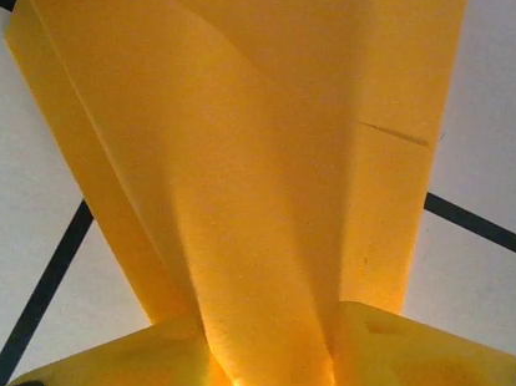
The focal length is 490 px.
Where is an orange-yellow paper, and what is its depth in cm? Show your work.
Location: (253, 64)
Edges: (26, 72), (431, 155)
Span in the image = √((431 - 26)² + (155 - 72)²) = 413 px
Real span ≈ 8.9 cm
Depth = focal length × real span / span in the image = 490 × 8.9 / 413 = 10.6 cm
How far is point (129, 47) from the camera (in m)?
0.102
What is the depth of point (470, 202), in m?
0.110
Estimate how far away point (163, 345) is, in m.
0.075
